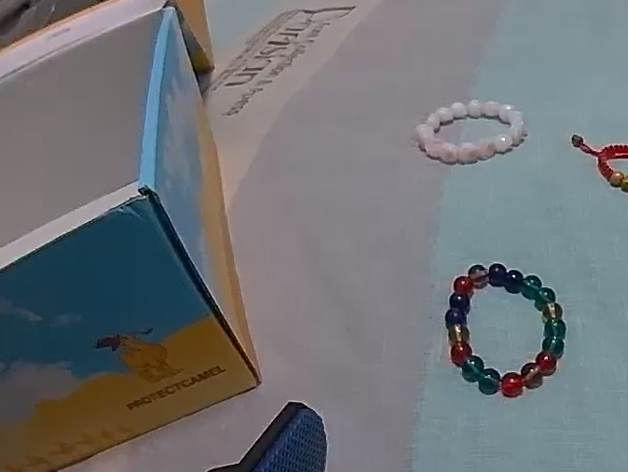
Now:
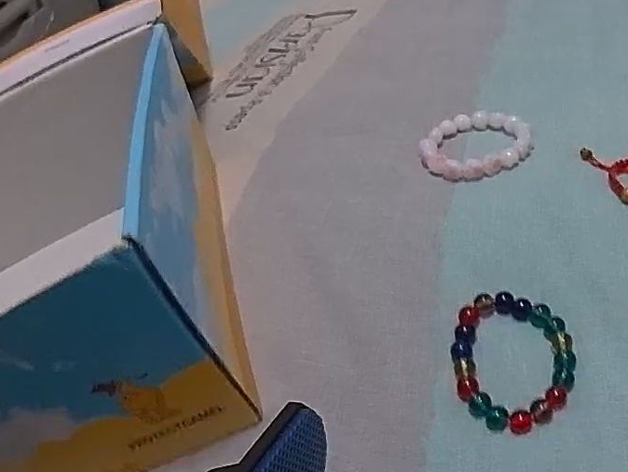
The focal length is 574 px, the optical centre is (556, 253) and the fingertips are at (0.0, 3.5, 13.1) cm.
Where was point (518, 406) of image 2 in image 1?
[510, 370]
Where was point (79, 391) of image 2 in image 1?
[83, 345]
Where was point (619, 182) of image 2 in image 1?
[608, 166]
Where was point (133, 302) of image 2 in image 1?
[143, 254]
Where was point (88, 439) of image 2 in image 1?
[87, 398]
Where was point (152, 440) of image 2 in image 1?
[150, 401]
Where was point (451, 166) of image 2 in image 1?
[447, 149]
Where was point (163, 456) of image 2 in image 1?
[161, 418]
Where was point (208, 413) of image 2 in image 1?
[208, 374]
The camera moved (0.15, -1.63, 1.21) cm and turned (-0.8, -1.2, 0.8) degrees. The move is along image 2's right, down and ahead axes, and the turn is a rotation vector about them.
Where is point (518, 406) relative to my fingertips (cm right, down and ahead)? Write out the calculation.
Match in image 1: (510, 370)
Lens distortion: small
With the camera's turn undone = (510, 370) rotated by (0.8, 1.2, -0.8) degrees = (524, 362)
Shift in y = 362 − 406 = -44 px
Pixels from centre = 362 − 253 = 109 px
Depth = (focal length × move down − pixels from centre × move ahead) / shift = (574 × (-1.63) − 109 × 1.21) / (-44) = (-935.62 − 131.89) / (-44) = -1067.51 / (-44) = 24.3 cm
Right of the camera ≈ -1.6 cm
Down from the camera ≈ 6.7 cm
From the fingertips = (right, down, depth) − fingertips = (-1.6, 6.7, 24.3) − (0.0, 3.5, 13.1) = (-1.6, 3.2, 11.2) cm
Would closing now pinch that exact spot? no
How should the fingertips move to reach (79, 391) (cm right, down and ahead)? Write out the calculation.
Match in image 1: (83, 345)
Lens distortion: too large to triangulate
Estimated depth ≈ 15.7 cm
Right of the camera ≈ -18.1 cm
Down from the camera ≈ 5.2 cm
From the fingertips = (right, down, depth) − fingertips = (-18.1, 5.2, 15.7) − (0.0, 3.5, 13.1) = (-18.1, 1.7, 2.6) cm
Would closing now pinch that exact spot? no
